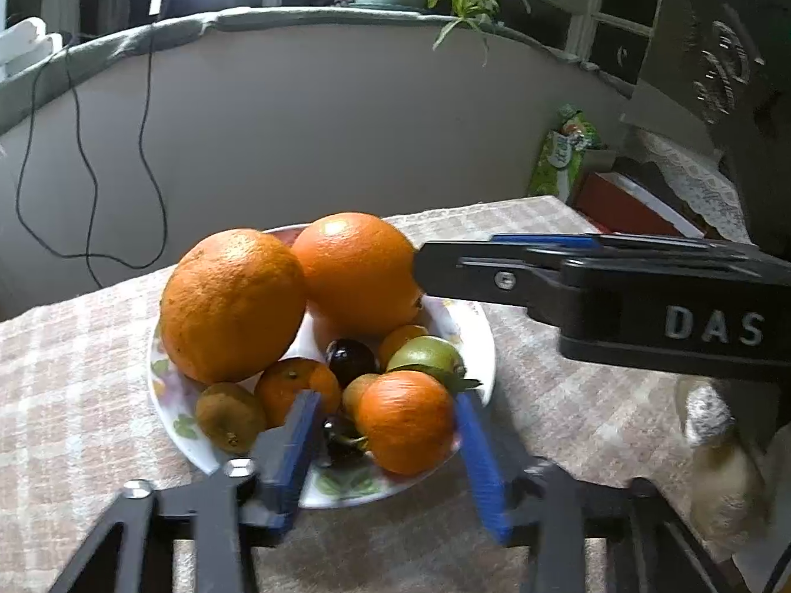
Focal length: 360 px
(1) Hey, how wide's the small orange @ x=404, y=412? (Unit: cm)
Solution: For the small orange @ x=404, y=412, the width is 3.2 cm.
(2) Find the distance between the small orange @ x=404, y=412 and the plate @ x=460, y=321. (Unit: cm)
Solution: The small orange @ x=404, y=412 and the plate @ x=460, y=321 are 9.2 cm apart.
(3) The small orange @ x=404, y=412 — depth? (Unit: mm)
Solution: The small orange @ x=404, y=412 appears at a camera distance of 114 mm.
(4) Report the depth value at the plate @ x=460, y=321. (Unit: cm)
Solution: The camera sees the plate @ x=460, y=321 at a depth of 19.5 cm.
